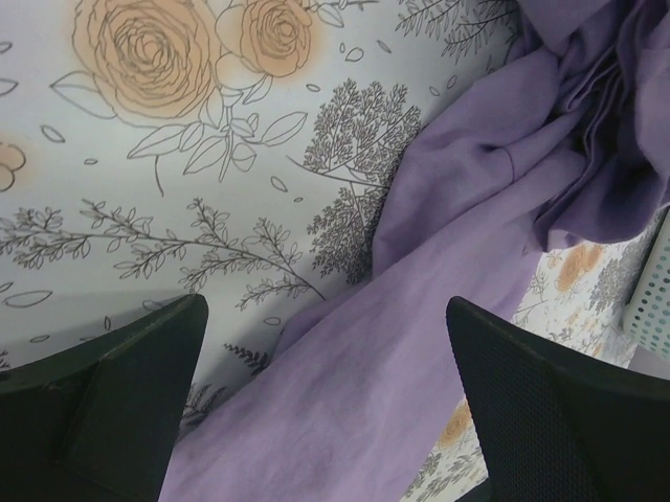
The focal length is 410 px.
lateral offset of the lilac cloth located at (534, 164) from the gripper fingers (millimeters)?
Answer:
Right 100mm
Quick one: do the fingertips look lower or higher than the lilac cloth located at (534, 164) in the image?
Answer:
Lower
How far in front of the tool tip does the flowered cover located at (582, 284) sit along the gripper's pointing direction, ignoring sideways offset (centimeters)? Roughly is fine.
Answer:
15cm
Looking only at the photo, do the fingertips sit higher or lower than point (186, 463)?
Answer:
Higher
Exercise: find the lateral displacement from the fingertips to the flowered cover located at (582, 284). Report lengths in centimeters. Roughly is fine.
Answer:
Right 25cm
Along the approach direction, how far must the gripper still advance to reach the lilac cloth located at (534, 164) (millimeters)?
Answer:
76mm
